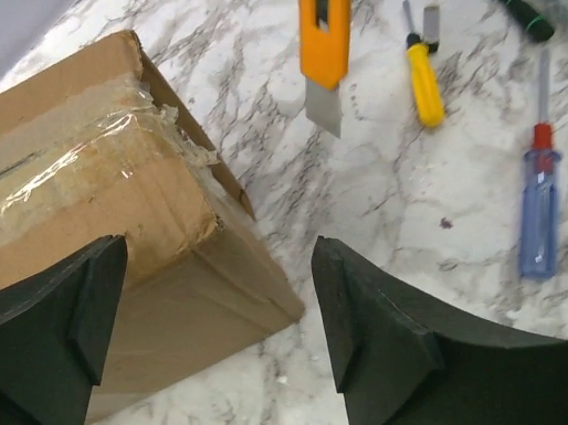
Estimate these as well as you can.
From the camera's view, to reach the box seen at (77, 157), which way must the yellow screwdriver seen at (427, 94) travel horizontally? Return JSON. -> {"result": "left"}
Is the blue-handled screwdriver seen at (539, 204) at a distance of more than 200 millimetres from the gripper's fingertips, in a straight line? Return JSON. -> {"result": true}
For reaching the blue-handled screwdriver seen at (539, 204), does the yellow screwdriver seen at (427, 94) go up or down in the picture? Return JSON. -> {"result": "down"}
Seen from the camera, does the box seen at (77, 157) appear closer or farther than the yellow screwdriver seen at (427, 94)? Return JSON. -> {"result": "closer"}
